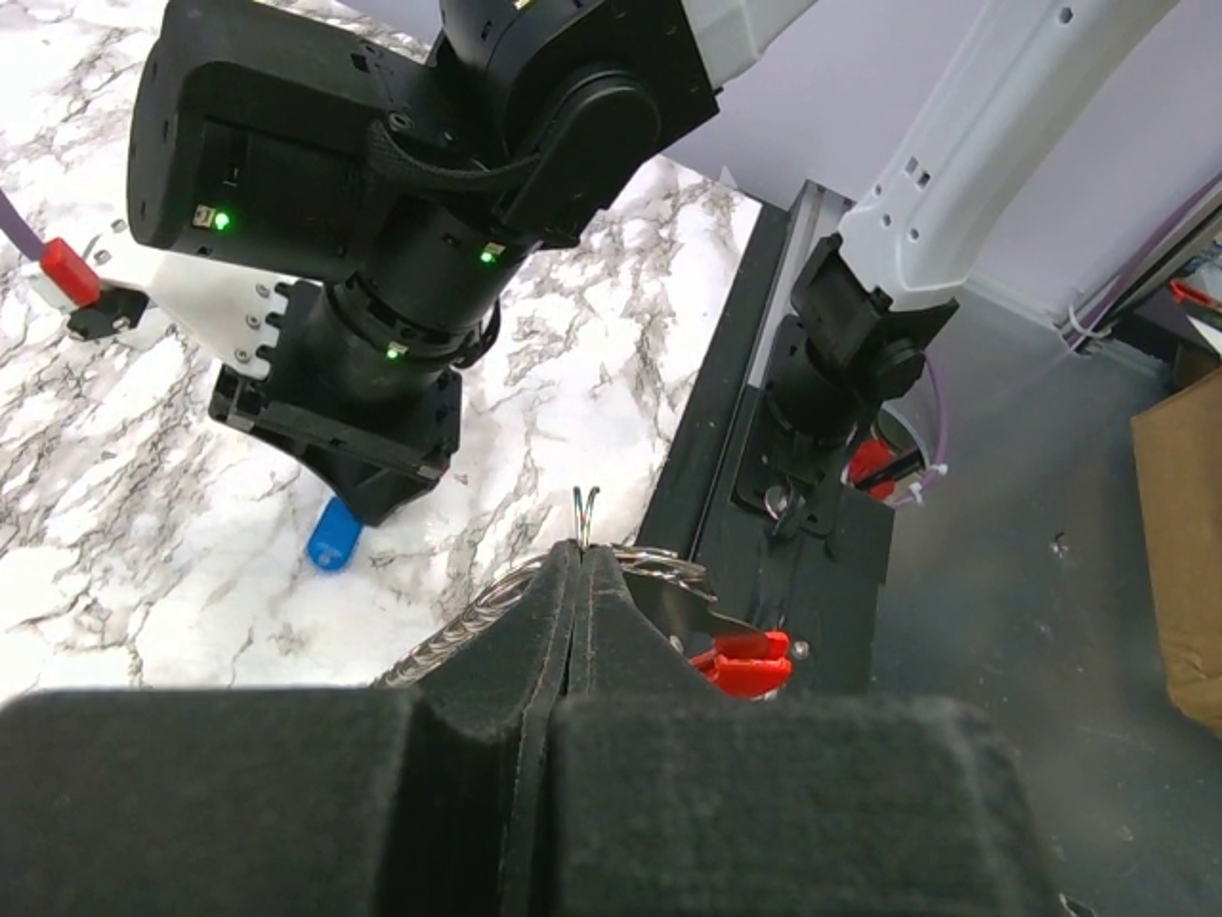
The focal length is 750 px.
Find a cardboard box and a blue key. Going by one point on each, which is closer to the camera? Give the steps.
Cardboard box: at (1177, 434), depth ≈ 58.4 cm
Blue key: at (337, 533), depth ≈ 38.3 cm
Depths: 38.3 < 58.4
Closer to the camera: blue key
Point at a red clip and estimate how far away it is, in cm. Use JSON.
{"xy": [62, 262], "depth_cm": 26.2}
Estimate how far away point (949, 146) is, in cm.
34.9
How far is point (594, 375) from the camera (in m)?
0.52
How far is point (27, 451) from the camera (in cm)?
37.5
